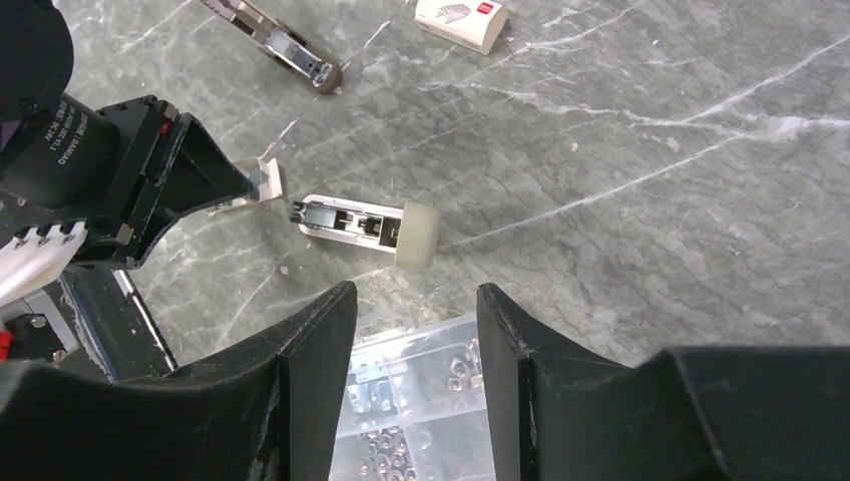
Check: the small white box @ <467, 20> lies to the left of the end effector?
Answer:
No.
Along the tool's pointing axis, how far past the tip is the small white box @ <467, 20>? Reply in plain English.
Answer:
The approach depth from the fingertips to the small white box @ <467, 20> is about 0.199 metres.
